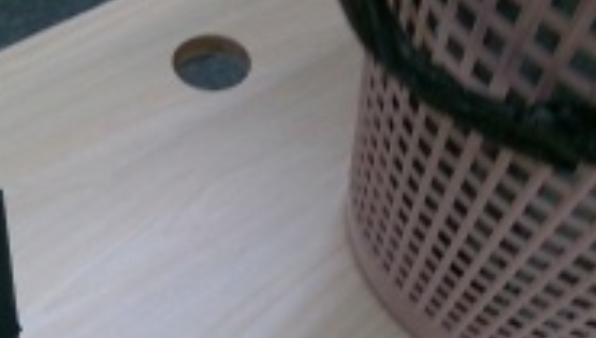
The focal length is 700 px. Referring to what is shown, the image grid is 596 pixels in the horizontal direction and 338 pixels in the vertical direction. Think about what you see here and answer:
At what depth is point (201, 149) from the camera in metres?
0.406

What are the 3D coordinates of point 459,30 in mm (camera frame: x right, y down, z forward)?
(42, -36, 189)

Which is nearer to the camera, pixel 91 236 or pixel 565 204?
pixel 565 204

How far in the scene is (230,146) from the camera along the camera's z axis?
41.0cm

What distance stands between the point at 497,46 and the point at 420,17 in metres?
0.024

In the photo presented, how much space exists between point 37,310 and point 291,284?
128 millimetres

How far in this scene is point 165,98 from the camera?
426 millimetres

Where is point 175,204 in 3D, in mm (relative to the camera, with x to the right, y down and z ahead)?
(-68, 20, 381)

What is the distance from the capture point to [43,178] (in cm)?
38.0

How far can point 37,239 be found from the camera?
357 millimetres

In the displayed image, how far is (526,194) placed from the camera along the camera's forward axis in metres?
0.211

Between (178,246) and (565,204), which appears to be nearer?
(565,204)

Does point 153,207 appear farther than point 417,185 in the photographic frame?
Yes

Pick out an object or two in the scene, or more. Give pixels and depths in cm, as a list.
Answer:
- basket (594, 191): 19.6 cm

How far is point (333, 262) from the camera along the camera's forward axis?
37.2 cm

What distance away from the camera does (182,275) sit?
0.356 meters

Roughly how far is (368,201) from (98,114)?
18.3cm

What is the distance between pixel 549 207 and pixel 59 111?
0.977 feet
